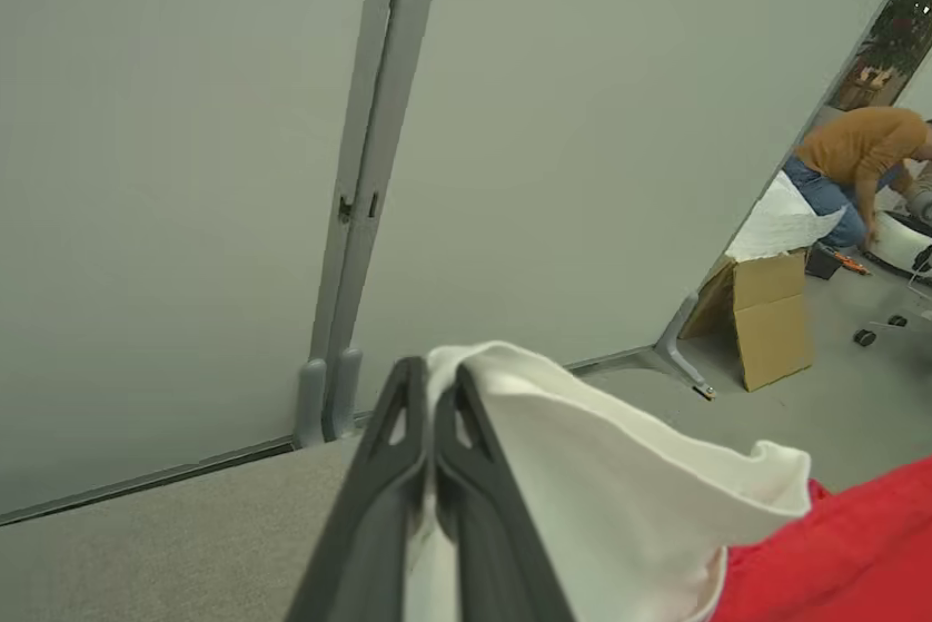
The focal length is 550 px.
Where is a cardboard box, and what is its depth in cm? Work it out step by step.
Position in the image: (751, 292)
Edge pixels: (738, 261), (750, 391)
Span in the image = √((750 - 738)² + (391 - 261)²) = 131 px
Real span ≈ 29.3 cm
Distance = focal length · real span / span in the image = 550 · 29.3 / 131 = 123.0 cm
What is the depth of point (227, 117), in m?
0.441
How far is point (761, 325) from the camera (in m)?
1.228
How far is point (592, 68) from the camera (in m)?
0.593
